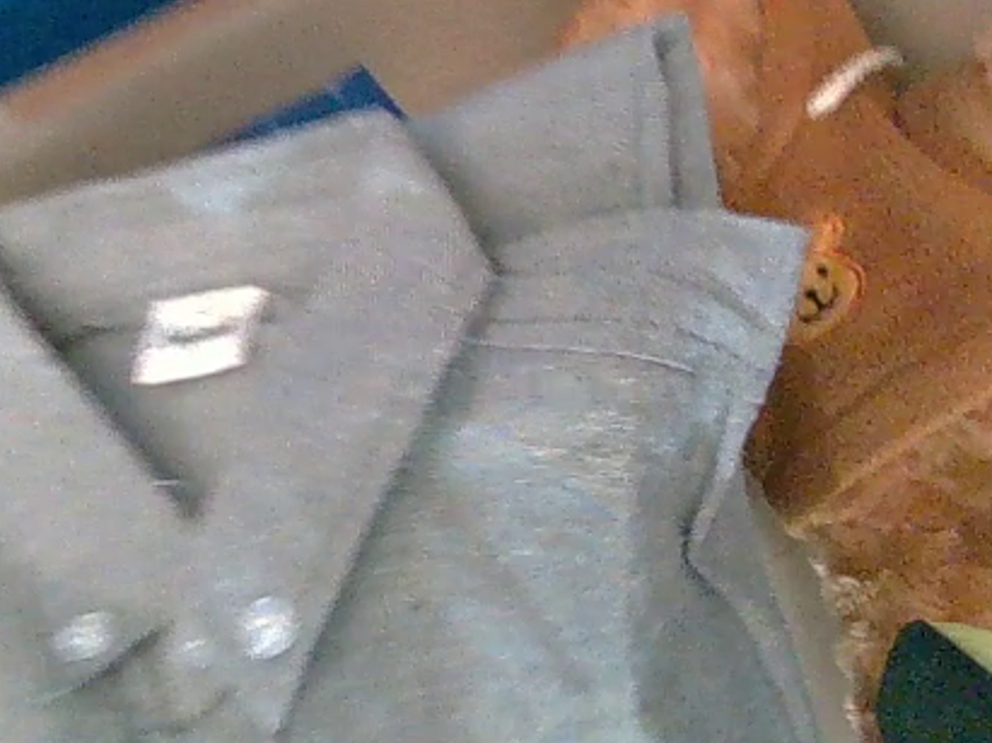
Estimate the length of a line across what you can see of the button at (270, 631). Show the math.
Actual size ≈ 1.2 cm
Edges: (270, 597), (270, 659)
Apparent size = 659 − 597 = 62 px
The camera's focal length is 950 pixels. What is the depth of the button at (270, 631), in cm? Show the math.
Depth = focal length × actual size / apparent size = 950 × 1.2 / 62 = 18.4 cm
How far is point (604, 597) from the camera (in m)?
0.17
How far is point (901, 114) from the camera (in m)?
0.28
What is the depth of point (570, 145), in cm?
19.0
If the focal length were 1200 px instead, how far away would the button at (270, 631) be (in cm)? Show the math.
Depth = focal length × actual size / apparent size = 1200 × 1.2 / 62 = 23.2 cm
